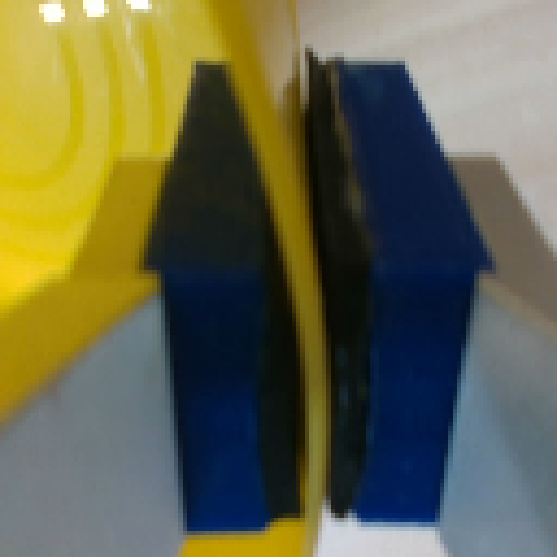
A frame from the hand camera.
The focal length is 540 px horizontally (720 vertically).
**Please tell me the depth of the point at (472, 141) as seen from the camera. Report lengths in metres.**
Approx. 0.138 m.

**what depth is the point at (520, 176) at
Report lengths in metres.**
Approx. 0.143 m.

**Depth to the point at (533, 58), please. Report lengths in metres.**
Approx. 0.129 m.

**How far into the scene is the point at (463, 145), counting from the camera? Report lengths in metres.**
Approx. 0.139 m.

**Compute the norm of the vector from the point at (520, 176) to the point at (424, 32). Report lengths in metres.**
Approx. 0.042 m.

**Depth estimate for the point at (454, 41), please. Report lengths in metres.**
Approx. 0.126 m.

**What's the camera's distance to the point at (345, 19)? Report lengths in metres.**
Approx. 0.124 m.

